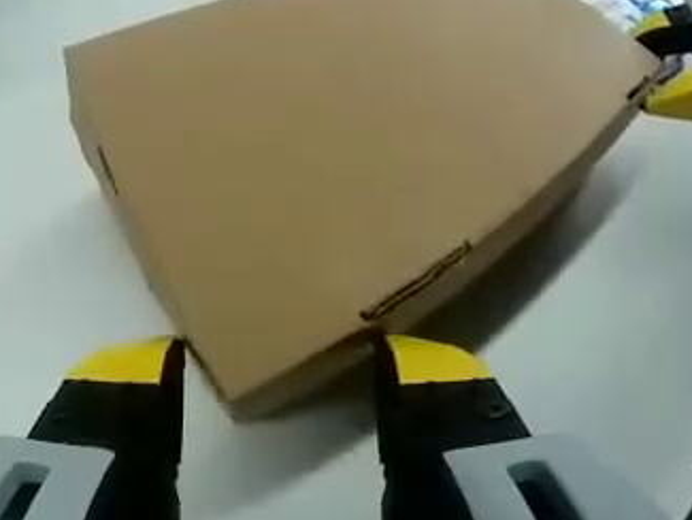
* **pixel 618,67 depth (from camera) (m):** 0.197
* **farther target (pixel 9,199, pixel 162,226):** pixel 9,199
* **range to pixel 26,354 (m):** 0.170
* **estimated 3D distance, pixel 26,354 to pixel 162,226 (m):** 0.125
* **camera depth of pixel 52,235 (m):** 0.199
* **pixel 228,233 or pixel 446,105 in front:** pixel 228,233
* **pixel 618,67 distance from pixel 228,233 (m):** 0.218
